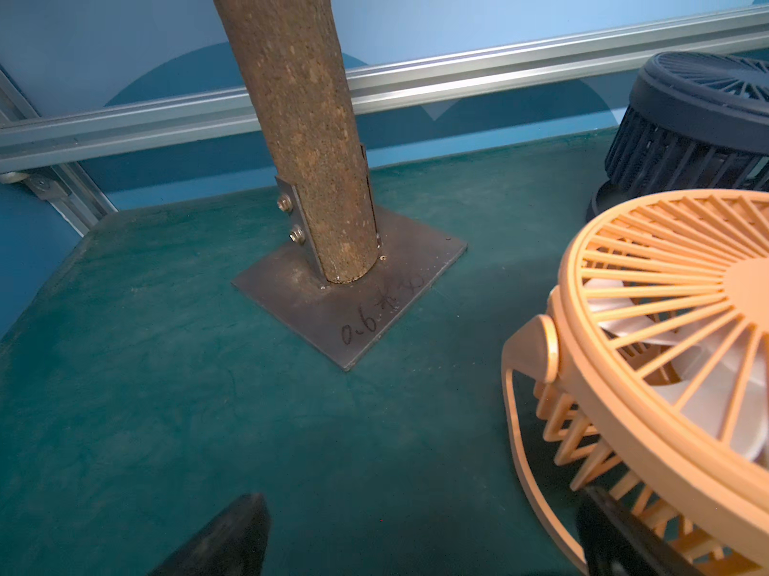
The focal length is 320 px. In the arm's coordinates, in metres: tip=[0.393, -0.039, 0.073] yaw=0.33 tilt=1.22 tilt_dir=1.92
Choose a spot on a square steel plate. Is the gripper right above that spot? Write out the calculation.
Square steel plate: at (366, 309)
Going straight down, the gripper lands at: (435, 537)
Gap right in the image ≈ -0.045 m
Gap up in the image ≈ 0.130 m
Image right, in the arm's axes = (cos(yaw), sin(yaw)) = (cos(0.33), sin(0.33)) = (0.946, 0.324)
Image up, in the arm's axes = (-sin(yaw), cos(yaw)) = (-0.324, 0.946)
Move = gap right * image right + gap up * image up = -0.045 * (0.946, 0.324) + 0.130 * (-0.324, 0.946) = (-0.085, 0.108) m
Goal = tip + move = (0.393, -0.039) + (-0.085, 0.108) = (0.308, 0.069) m
Length of the move = sqrt((-0.085)^2 + 0.108^2) = 0.137 m
Lined up (within 0.02 m)? 0.137 >= 0.02, so no
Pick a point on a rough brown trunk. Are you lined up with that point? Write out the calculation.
Rough brown trunk: at (307, 135)
Going straight down, the gripper lands at: (435, 537)
Gap right in the image ≈ -0.059 m
Gap up in the image ≈ 0.155 m
Image right, in the arm's axes = (cos(yaw), sin(yaw)) = (cos(0.33), sin(0.33)) = (0.946, 0.324)
Image up, in the arm's axes = (-sin(yaw), cos(yaw)) = (-0.324, 0.946)
Move = gap right * image right + gap up * image up = -0.059 * (0.946, 0.324) + 0.155 * (-0.324, 0.946) = (-0.106, 0.128) m
Goal = tip + move = (0.393, -0.039) + (-0.106, 0.128) = (0.287, 0.089) m
Length of the move = sqrt((-0.106)^2 + 0.128^2) = 0.166 m
Lined up (within 0.02 m)? 0.166 >= 0.02, so no
